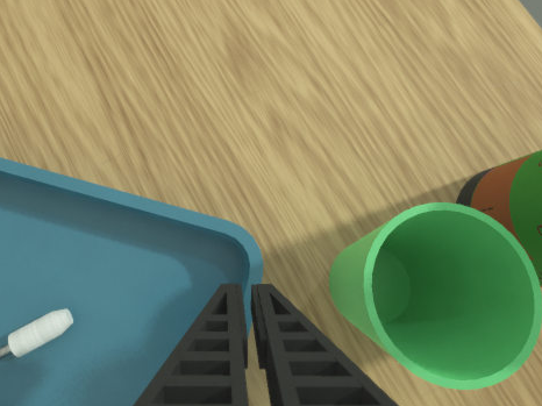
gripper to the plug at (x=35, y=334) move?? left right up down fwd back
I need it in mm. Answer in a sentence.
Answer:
Your fingertips get to the plug at (x=35, y=334) if you move the hand 98 millimeters left, 50 millimeters down and 52 millimeters forward.
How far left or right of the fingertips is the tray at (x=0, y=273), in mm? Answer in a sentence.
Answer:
In the left-right direction, the tray at (x=0, y=273) is displaced from the claw by 125 millimeters left.
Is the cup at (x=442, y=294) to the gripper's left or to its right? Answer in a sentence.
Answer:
The lateral correction needed for the cup at (x=442, y=294) is to the right.
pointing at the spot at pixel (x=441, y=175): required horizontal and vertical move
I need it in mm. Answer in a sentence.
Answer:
The alignment correction needed for the spot at pixel (x=441, y=175) in the gripper frame is 121 millimeters right and 16 millimeters up.
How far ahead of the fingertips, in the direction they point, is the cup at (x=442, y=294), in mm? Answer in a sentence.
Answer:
The approach-axis offset between the TCP and the cup at (x=442, y=294) is 54 millimeters.
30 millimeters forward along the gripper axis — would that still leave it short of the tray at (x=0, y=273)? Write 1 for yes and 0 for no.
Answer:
1
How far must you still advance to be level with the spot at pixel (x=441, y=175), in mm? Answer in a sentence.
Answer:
In the gripper's forward direction, the gap from the tips to the spot at pixel (x=441, y=175) measures 109 millimeters.
